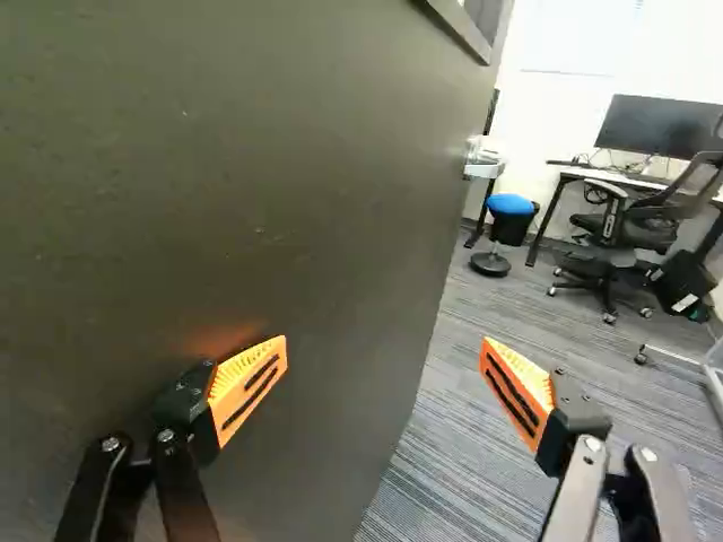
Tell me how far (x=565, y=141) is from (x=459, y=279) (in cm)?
155.1

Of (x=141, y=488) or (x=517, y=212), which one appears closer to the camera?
(x=141, y=488)

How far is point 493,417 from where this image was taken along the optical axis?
113.5 centimetres

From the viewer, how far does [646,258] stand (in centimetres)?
230.1

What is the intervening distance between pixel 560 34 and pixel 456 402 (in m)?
2.842

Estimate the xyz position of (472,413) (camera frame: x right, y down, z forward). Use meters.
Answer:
(0.433, 0.560, 1.143)

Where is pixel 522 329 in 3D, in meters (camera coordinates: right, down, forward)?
(0.917, 0.283, 1.626)

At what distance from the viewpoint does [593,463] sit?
94 millimetres

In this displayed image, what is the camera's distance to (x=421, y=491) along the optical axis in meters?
0.897

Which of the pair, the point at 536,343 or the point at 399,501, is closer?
the point at 399,501

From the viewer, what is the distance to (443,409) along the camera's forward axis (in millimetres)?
1153

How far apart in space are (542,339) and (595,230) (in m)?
0.827

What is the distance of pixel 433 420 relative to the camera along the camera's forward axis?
111.2 cm

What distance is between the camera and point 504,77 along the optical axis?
2325mm

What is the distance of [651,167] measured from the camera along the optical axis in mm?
2006

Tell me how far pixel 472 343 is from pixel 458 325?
0.153 meters

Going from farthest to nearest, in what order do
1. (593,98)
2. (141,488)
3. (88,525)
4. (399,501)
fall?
(593,98), (399,501), (141,488), (88,525)

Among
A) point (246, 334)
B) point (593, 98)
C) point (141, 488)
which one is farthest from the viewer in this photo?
point (593, 98)

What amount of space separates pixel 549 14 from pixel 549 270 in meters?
2.011

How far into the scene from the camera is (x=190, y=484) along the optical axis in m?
0.088

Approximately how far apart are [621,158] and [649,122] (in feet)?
1.078

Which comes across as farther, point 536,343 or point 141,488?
point 536,343

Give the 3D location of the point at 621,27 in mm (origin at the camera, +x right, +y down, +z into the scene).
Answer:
(1827, -1858, 1855)
